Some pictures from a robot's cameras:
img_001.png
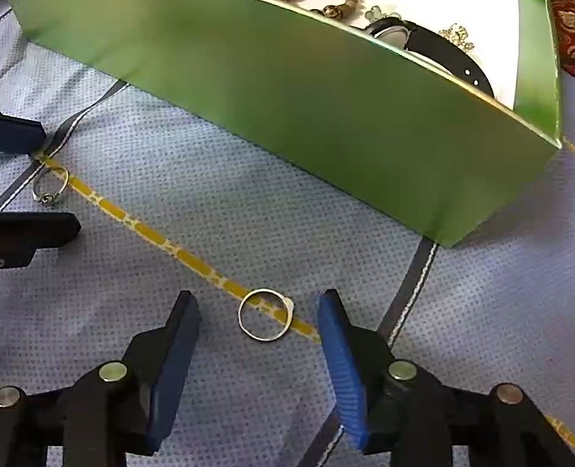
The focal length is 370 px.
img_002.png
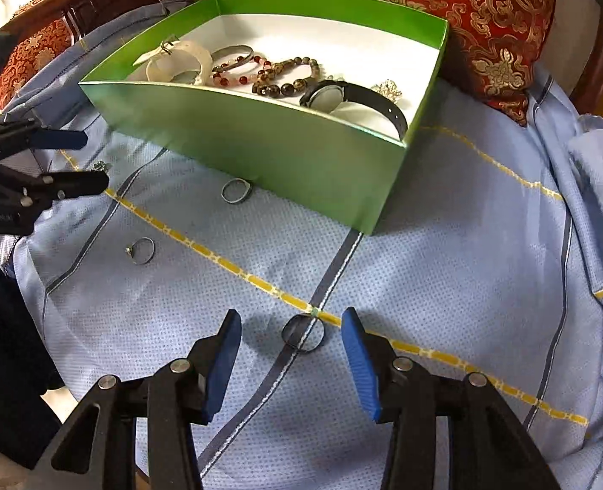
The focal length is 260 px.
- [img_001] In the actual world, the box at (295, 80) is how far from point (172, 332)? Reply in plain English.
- distance from the box at (295, 80) to point (172, 332) is roughly 8.0 cm
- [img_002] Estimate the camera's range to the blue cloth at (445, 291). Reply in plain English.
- Looking through the camera, the blue cloth at (445, 291) is about 12.5 cm away.
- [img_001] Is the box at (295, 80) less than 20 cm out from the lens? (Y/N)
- Y.
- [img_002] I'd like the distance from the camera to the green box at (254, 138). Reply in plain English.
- From the lens, the green box at (254, 138) is about 11.3 cm away.
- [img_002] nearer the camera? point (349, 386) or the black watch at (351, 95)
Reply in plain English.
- Between point (349, 386) and the black watch at (351, 95), the one that comes first in depth is point (349, 386).
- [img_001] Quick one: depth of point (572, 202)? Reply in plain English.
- In camera coordinates, point (572, 202) has a depth of 15.3 cm.
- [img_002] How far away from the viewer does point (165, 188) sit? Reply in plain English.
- In camera coordinates, point (165, 188) has a depth of 16.3 cm.
